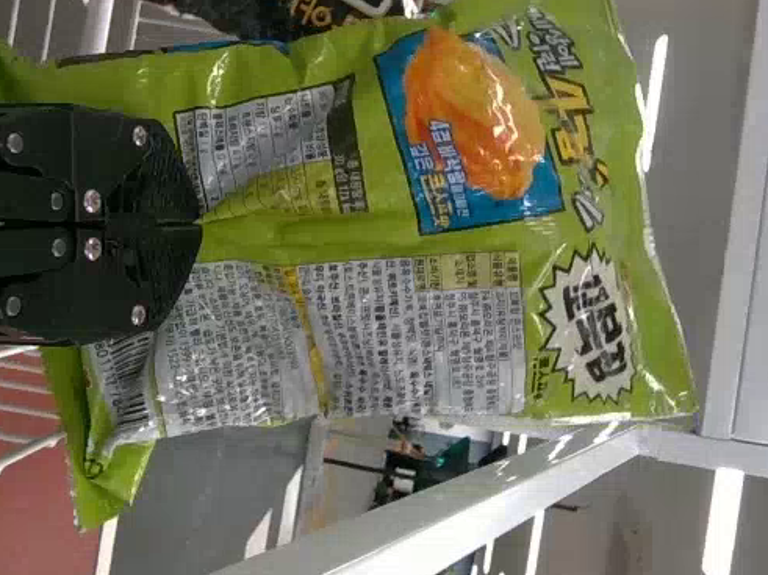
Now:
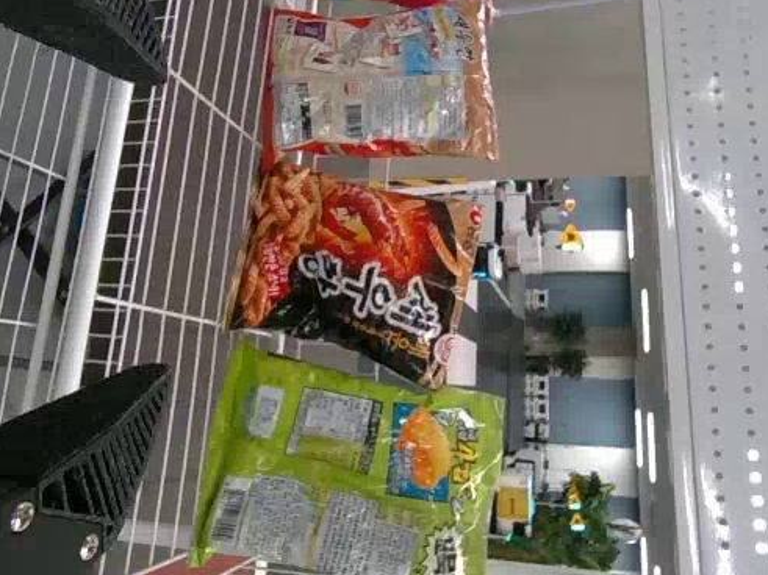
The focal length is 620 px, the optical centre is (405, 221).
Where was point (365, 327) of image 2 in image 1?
out of view
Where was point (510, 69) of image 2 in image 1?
out of view
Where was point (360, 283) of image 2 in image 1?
out of view
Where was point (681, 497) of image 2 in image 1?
[730, 316]
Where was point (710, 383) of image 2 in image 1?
out of view
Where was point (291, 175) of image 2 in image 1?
out of view
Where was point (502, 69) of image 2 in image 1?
out of view
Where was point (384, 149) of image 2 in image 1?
out of view
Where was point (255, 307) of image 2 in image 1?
out of view
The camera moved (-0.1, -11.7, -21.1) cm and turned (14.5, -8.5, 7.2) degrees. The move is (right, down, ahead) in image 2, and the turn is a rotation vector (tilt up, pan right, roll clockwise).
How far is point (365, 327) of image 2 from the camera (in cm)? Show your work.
Match in image 1: out of view, so can't triangulate
Depth ≈ 50.6 cm
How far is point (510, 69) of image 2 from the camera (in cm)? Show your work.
Match in image 1: out of view, so can't triangulate
Depth ≈ 170.7 cm
